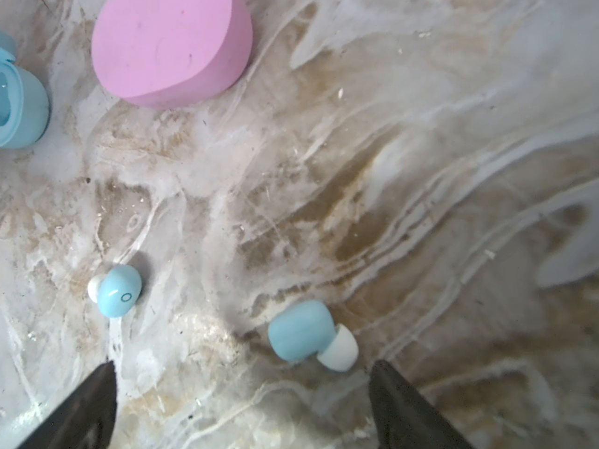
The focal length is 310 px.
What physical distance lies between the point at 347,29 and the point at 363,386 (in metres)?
0.11

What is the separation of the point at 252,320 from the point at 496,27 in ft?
0.37

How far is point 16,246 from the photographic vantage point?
0.15 metres

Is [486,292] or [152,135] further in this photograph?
[152,135]

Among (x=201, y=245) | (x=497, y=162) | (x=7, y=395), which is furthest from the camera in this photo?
(x=7, y=395)

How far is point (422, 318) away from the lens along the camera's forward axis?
0.342 ft

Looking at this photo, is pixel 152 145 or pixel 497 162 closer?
pixel 497 162

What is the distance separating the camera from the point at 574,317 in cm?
9.6

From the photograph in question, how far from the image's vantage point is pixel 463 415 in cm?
10.4

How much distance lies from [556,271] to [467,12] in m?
0.07

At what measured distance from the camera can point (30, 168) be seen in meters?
0.14

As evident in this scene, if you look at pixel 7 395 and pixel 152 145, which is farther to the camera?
pixel 7 395

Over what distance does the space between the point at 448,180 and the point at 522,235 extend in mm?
22

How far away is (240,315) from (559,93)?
0.11 metres

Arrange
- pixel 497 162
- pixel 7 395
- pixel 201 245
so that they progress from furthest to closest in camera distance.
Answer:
pixel 7 395 → pixel 201 245 → pixel 497 162

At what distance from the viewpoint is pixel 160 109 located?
11.6cm

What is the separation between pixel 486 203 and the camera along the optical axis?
99mm

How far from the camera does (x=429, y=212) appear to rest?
0.10 meters

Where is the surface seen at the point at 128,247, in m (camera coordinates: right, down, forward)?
(-0.077, 0.010, 0.130)

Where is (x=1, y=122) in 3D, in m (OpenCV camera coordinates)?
(-0.146, -0.046, 0.127)

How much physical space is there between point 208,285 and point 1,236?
13.8 centimetres

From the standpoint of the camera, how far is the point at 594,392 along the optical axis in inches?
3.79

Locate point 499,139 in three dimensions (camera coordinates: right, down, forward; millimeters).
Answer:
(54, -23, 97)
